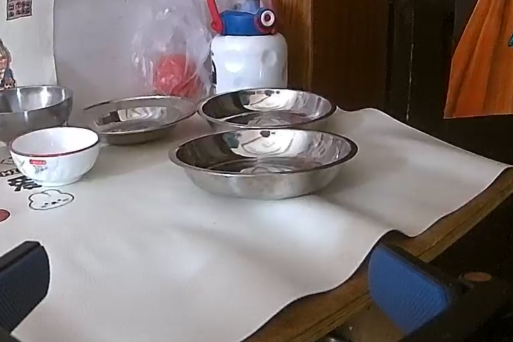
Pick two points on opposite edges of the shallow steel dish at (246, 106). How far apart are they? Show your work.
True size ≈ 16.3 cm
Edge pixels: (200, 110), (335, 106)
Size in the image = sqrt((335 - 200)^2 + (110 - 106)^2) = 135 px
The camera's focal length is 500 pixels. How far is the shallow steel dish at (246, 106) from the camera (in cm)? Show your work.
Depth = focal length * true size / size in the image = 500 * 16.3 / 135 = 60.4 cm
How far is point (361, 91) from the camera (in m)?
0.841
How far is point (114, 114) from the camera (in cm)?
63.6
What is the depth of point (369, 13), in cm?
81.1
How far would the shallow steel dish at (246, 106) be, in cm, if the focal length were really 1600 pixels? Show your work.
Depth = focal length * true size / size in the image = 1600 * 16.3 / 135 = 193.2 cm
